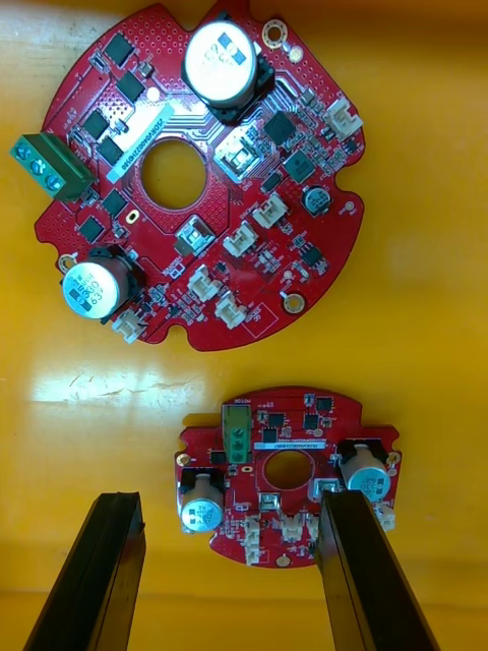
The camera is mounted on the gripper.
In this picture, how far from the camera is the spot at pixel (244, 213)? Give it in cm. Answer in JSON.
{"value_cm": 11.1}
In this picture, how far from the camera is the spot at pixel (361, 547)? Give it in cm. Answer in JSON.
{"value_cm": 8.2}
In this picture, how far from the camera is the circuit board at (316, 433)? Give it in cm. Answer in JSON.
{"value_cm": 15.7}
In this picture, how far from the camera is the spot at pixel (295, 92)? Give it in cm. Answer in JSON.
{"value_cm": 10.1}
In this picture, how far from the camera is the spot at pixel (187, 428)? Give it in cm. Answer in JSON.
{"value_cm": 15.7}
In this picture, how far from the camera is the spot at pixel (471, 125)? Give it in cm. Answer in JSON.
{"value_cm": 11.2}
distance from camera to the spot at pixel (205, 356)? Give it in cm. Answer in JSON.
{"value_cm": 14.5}
